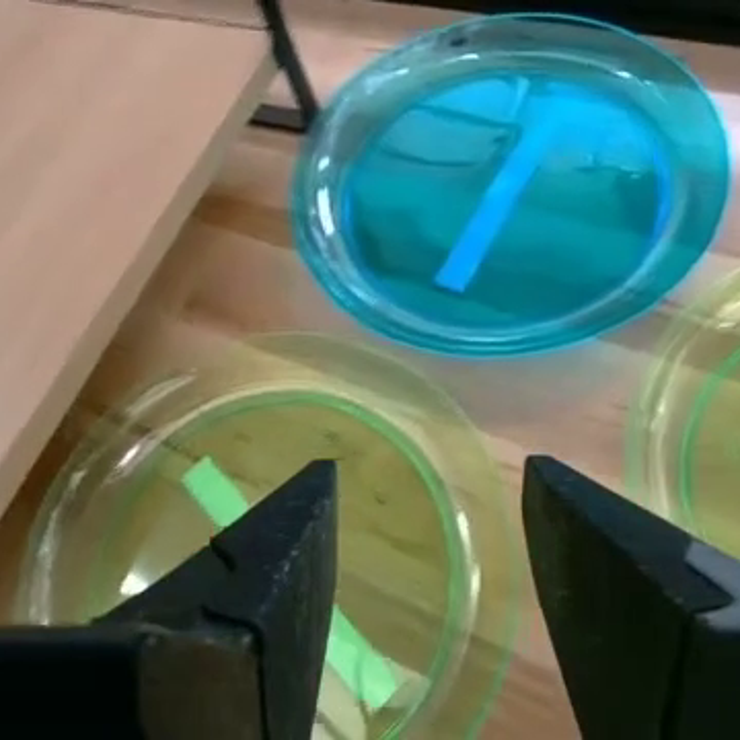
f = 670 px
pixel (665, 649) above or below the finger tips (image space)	below
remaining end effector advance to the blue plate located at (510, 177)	17.0 cm
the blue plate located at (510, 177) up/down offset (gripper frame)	up by 3.5 cm
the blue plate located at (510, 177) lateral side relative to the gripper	right
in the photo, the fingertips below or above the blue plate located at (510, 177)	below
